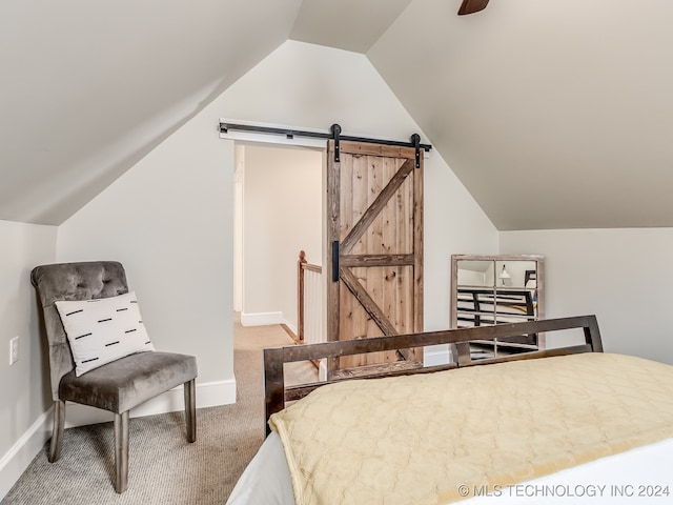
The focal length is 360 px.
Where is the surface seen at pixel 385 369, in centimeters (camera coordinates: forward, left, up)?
(319, -43, -103)

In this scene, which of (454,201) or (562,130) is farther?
(454,201)

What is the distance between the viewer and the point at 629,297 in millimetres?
2631

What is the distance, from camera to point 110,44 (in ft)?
3.83

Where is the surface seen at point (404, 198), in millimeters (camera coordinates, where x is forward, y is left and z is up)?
(3244, -604, 483)

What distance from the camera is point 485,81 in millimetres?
2494

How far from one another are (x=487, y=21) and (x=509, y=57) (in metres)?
0.25

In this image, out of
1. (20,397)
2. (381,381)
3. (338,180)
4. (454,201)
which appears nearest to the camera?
(381,381)

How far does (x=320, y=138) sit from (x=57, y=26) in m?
2.17

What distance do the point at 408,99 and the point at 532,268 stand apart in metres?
1.88

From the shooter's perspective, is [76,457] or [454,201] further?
[454,201]

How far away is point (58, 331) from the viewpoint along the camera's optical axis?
195 cm

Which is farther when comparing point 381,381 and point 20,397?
point 20,397

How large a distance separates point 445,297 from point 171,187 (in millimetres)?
2559

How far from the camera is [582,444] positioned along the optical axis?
980mm

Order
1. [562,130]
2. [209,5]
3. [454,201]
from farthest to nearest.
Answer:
[454,201] → [562,130] → [209,5]

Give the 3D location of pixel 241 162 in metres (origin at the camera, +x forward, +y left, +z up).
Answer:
(5.56, 1.45, 1.37)

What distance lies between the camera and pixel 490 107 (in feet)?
8.64

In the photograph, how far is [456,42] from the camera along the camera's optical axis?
2.42 metres

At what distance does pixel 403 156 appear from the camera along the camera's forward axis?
10.6 feet

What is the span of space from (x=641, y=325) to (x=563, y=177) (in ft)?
3.85

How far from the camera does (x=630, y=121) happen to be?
2.02 metres

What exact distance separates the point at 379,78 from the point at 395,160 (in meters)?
0.75
